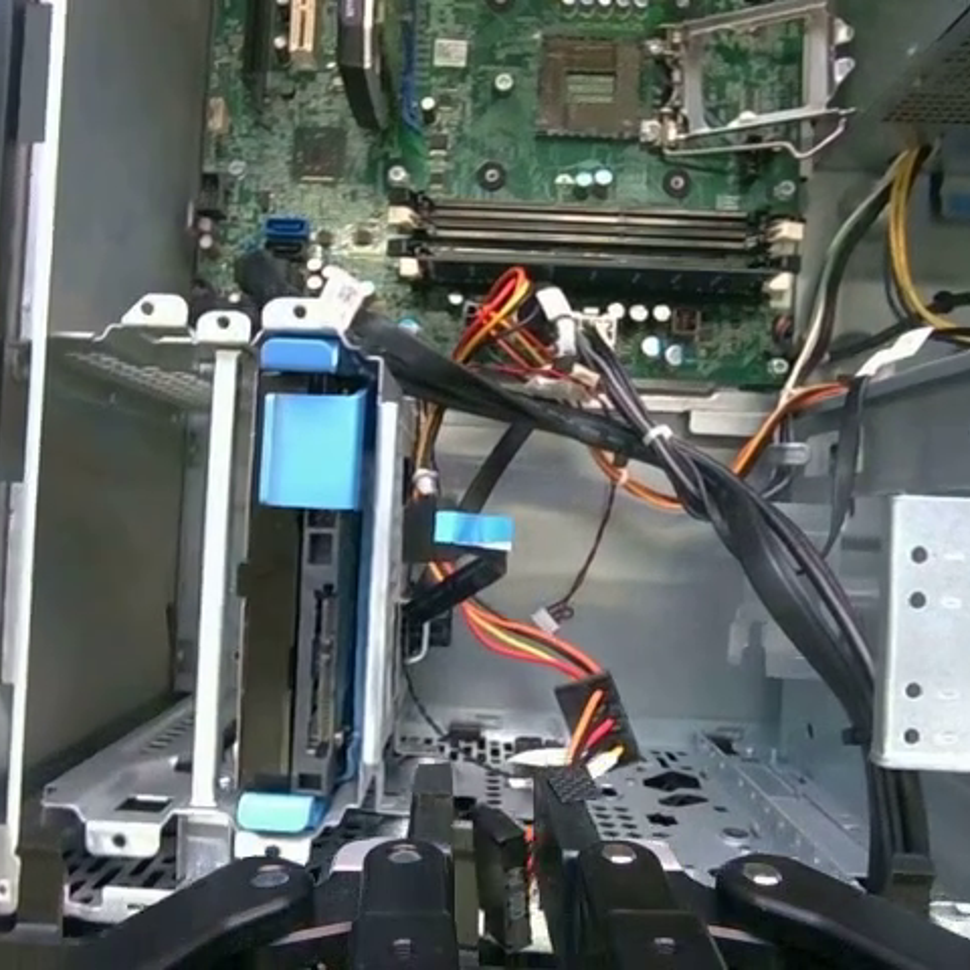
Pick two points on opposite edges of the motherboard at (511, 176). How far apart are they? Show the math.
Physical size: about 24.3 cm
Edge pixels: (204, 155), (799, 197)
Size in the image = sqrt((799 - 204)^2 + (197 - 155)^2) = 596 px
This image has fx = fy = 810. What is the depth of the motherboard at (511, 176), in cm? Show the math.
Distance = focal length * physical size / size in the image = 810 * 24.3 / 596 = 33.0 cm
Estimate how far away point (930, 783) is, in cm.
20.6
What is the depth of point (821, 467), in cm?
28.3
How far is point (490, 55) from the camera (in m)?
0.327
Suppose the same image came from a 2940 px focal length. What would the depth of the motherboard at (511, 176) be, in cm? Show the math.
Distance = focal length * physical size / size in the image = 2940 * 24.3 / 596 = 119.9 cm
